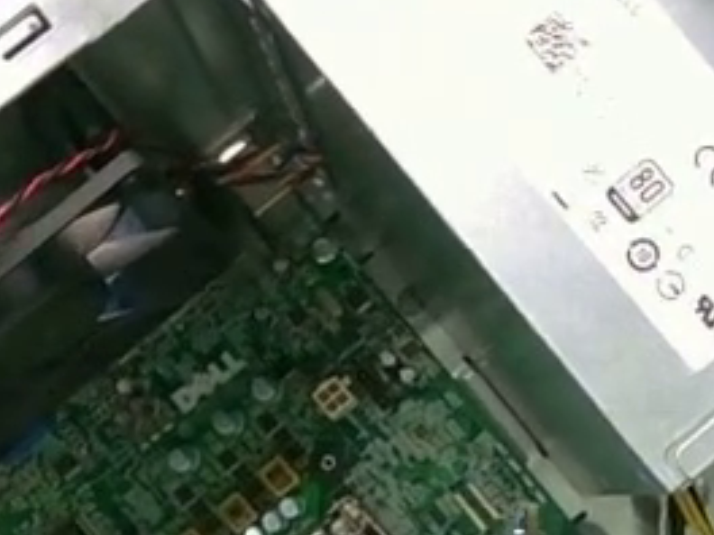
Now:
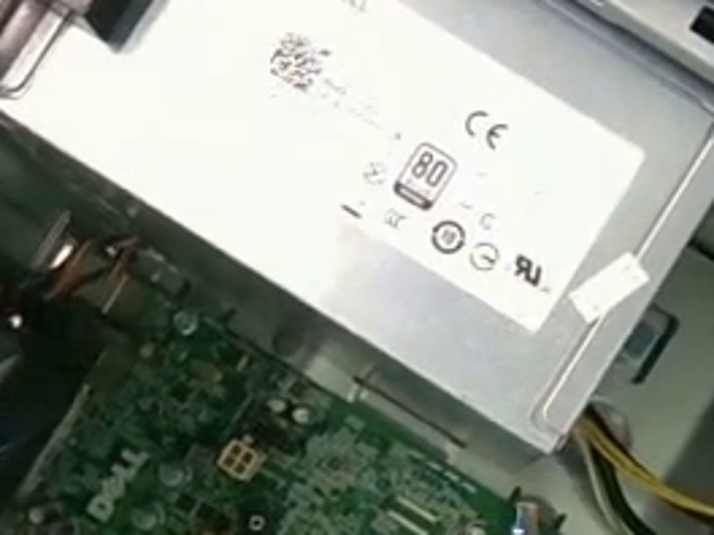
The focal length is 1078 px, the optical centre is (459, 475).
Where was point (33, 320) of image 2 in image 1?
[199, 201]
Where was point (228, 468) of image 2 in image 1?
[320, 402]
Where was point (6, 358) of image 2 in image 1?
[162, 228]
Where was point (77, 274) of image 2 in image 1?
[252, 171]
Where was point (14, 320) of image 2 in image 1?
[180, 195]
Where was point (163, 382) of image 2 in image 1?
[284, 300]
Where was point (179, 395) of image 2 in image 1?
[295, 318]
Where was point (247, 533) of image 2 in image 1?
[316, 470]
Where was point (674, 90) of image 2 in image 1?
out of view
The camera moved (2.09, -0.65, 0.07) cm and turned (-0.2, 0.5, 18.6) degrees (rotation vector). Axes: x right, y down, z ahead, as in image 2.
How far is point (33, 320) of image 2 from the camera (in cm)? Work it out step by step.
Match in image 1: (199, 201)
Lens distortion: small
Corrected for the turn = (199, 201) rotated by (0.2, -0.5, -18.6) degrees = (114, 295)
Disparity in x = 114 - 33 = 81 px
Pixels from centre = 114 - 459 = -345 px
Depth = (focal length * move right - pixels from centre * move ahead) / disparity = (1078 * 2.09 - (-345) * 0.07) / 81 = (2253.02 - (-24.15)) / 81 = 2277.17 / 81 = 28.1 cm
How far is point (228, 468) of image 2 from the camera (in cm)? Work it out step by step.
Match in image 1: (320, 402)
Lens distortion: small
Corrected for the turn = (320, 402) rotated by (0.2, -0.5, -18.6) degrees = (294, 448)
Disparity in x = 294 - 228 = 66 px
Pixels from centre = 294 - 459 = -165 px
Depth = (focal length * move right - pixels from centre * move ahead) / disparity = (1078 * 2.09 - (-165) * 0.07) / 66 = (2253.02 - (-11.55)) / 66 = 2264.57 / 66 = 34.3 cm
